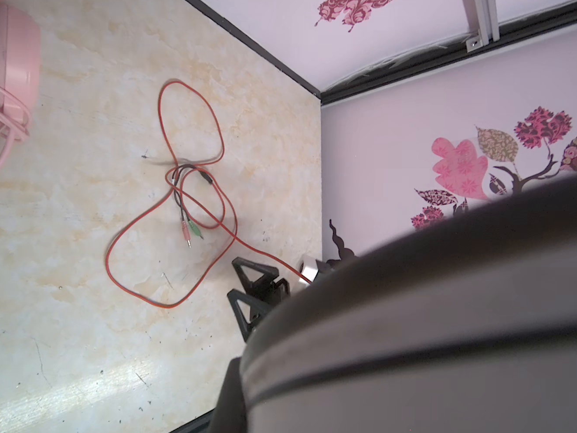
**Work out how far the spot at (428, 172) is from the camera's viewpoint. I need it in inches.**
31.9 inches.

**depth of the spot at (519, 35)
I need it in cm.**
70.5 centimetres.

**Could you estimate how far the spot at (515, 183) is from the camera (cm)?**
71.4 centimetres.

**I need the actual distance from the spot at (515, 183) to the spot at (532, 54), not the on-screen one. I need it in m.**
0.268 metres.

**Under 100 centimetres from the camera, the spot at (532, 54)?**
Yes.

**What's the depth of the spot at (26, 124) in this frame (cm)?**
27.6 centimetres.

